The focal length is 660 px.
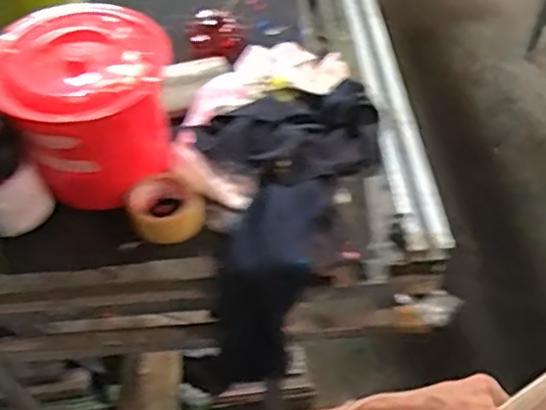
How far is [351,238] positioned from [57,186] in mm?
418

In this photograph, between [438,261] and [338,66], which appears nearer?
[438,261]

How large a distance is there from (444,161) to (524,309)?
0.465 m

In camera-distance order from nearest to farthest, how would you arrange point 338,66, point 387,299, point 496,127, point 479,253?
point 387,299 < point 338,66 < point 479,253 < point 496,127

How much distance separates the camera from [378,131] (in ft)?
3.276

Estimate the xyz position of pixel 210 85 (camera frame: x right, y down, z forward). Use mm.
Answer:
(-102, -194, 1069)

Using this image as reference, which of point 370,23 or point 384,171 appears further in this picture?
point 370,23

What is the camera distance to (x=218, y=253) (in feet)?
2.975

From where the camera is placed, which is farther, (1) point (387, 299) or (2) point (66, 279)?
(1) point (387, 299)

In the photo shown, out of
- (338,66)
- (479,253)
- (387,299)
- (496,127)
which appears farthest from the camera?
(496,127)

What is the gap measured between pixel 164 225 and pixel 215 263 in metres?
0.086

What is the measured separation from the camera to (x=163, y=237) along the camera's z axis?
0.895 m

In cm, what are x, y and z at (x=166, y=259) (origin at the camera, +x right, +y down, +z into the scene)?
(-14.5, 7.4, 89.4)

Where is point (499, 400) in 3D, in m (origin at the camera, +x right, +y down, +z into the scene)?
(0.184, 0.159, 0.536)

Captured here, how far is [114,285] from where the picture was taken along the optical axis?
0.869 m

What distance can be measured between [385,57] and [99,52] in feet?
1.675

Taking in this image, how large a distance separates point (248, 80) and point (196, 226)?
11.30 inches

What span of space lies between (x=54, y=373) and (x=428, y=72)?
4.805ft

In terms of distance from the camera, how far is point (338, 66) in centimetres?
110.8

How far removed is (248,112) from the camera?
99.9 centimetres

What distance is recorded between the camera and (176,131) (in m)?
0.980

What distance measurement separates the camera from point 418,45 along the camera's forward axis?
2.218m

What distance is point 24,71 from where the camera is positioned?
31.62 inches
